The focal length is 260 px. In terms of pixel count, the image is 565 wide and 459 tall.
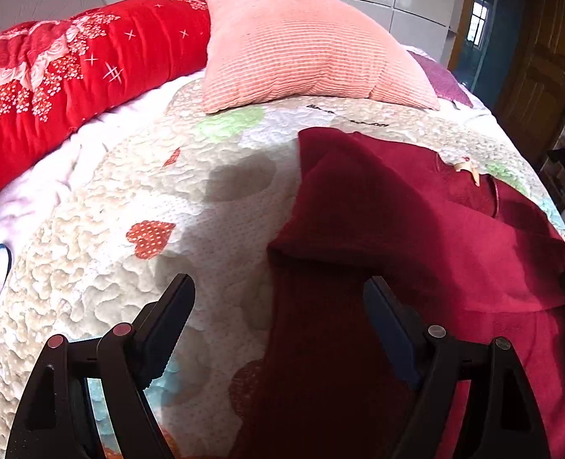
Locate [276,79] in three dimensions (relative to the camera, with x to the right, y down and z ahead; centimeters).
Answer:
(-0.7, -20.1, 30.2)

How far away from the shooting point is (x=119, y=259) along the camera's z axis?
181 millimetres

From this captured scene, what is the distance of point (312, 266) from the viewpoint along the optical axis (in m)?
0.174

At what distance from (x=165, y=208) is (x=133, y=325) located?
16.3 centimetres

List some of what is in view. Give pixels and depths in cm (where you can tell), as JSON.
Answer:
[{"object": "quilted bedspread", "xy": [136, 193], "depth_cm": 22.9}, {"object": "red floral quilt", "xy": [53, 76]}, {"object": "pink ribbed pillow", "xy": [303, 51], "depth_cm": 28.4}, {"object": "dark red fleece garment", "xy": [428, 234], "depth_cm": 18.3}]

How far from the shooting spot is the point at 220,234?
205mm

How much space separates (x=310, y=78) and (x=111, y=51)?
1.060ft

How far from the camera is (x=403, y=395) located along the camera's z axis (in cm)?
11.8

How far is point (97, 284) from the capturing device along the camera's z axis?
0.164m

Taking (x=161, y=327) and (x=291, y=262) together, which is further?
(x=291, y=262)

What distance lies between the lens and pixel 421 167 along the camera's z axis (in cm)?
25.4

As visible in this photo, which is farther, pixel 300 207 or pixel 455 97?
pixel 455 97

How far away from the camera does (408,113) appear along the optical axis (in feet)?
1.215

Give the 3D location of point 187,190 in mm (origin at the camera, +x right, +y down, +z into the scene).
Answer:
(-92, -37, 236)

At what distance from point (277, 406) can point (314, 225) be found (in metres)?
0.117

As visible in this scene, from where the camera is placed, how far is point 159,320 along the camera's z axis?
0.262 ft

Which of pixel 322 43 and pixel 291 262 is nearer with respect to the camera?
pixel 291 262

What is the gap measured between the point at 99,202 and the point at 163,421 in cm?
21.2
